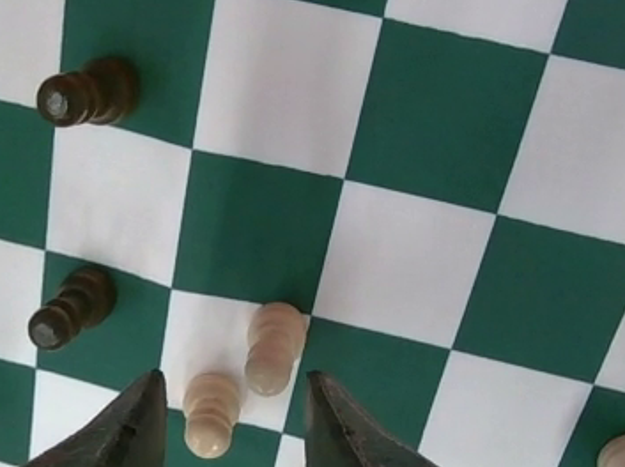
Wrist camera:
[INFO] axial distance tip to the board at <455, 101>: 5 centimeters
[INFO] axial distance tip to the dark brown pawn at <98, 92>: 5 centimeters
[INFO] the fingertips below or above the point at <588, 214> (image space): below
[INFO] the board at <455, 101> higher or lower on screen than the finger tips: higher
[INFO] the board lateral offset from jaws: 5 centimeters to the right
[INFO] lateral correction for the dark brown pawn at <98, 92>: left
